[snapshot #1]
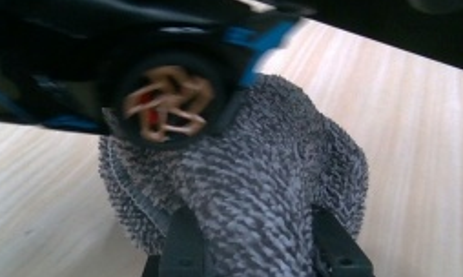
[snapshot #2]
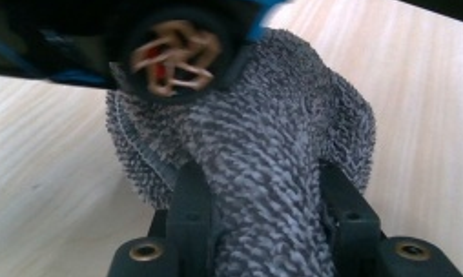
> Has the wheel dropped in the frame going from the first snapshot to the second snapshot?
No.
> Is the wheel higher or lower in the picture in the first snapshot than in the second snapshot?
Lower.
